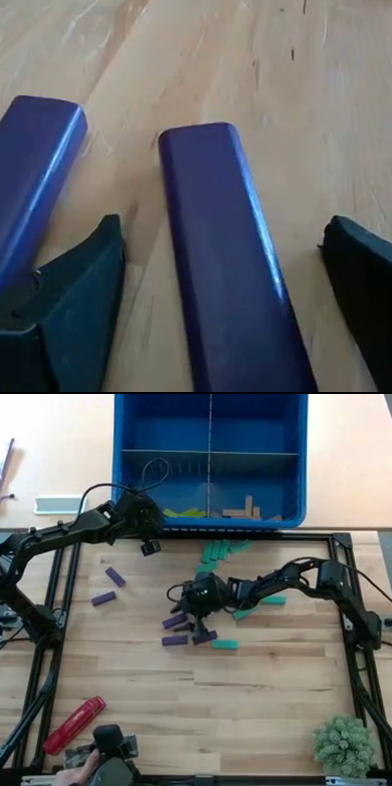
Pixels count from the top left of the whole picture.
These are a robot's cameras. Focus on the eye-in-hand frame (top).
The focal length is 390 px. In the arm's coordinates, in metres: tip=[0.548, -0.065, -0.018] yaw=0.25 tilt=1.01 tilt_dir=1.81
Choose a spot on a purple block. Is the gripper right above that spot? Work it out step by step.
Purple block: at (223, 247)
Where the gripper would land: (233, 242)
Gap right in the image ≈ -0.004 m
Gap up in the image ≈ -0.008 m
Image right, in the arm's axes = (cos(yaw), sin(yaw)) = (cos(0.25), sin(0.25)) = (0.969, 0.247)
Image up, in the arm's axes = (-sin(yaw), cos(yaw)) = (-0.247, 0.969)
Move = gap right · image right + gap up · image up = -0.004 · (0.969, 0.247) + (-0.008) · (-0.247, 0.969) = (-0.002, -0.009) m
Goal = tip + move = (0.548, -0.065) + (-0.002, -0.009) = (0.546, -0.074) m
Distance to move = √((-0.002)² + (-0.009)²) = 0.009 m
Lined up (within 0.02 m)? 0.009 < 0.02, so yes
